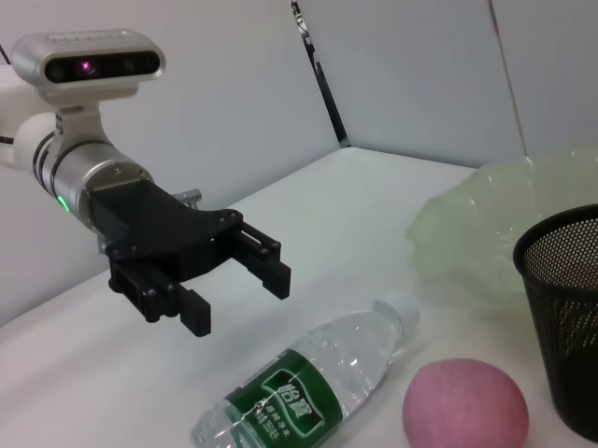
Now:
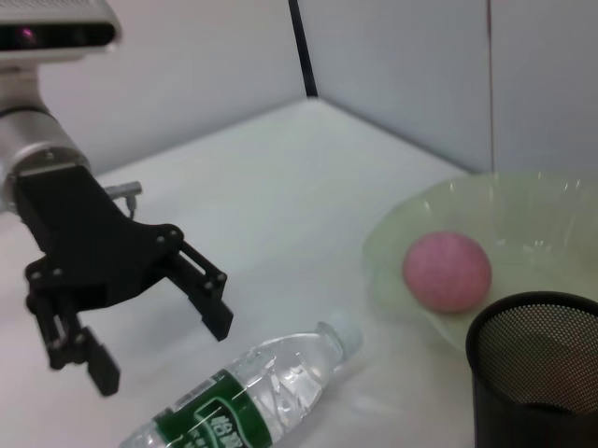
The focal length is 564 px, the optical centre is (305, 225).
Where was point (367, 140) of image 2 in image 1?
[402, 169]
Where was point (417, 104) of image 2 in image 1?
[444, 123]
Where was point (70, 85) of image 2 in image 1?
hidden
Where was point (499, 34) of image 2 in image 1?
[507, 31]
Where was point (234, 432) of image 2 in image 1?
[303, 399]
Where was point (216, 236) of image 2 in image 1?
hidden
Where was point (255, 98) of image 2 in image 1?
[292, 155]
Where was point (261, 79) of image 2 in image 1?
[295, 137]
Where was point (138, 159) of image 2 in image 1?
hidden
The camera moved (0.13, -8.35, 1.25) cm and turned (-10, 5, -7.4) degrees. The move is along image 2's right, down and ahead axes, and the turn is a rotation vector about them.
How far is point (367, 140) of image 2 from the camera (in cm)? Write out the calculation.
Same point in image 1: (402, 169)
Lens distortion: small
With the camera's turn undone = (402, 169) rotated by (10, -5, 7.4) degrees = (367, 79)
Disparity in y = 79 - 140 = -61 px
Pixels from centre = 79 - 225 = -146 px
Depth = (focal length · move down - pixels from centre · move ahead) / disparity = (564 · (-8.35) - (-146) · 1.25) / (-61) = (-4709.4 - (-182.5)) / (-61) = -4526.9 / (-61) = 74.2 cm
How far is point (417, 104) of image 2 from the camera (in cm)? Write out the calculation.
Same point in image 1: (444, 123)
Lens distortion: small
With the camera's turn undone = (444, 123) rotated by (10, -5, 7.4) degrees = (417, 37)
Disparity in y = 37 - 104 = -67 px
Pixels from centre = 37 - 225 = -188 px
Depth = (focal length · move down - pixels from centre · move ahead) / disparity = (564 · (-8.35) - (-188) · 1.25) / (-67) = (-4709.4 - (-235)) / (-67) = -4474.4 / (-67) = 66.8 cm
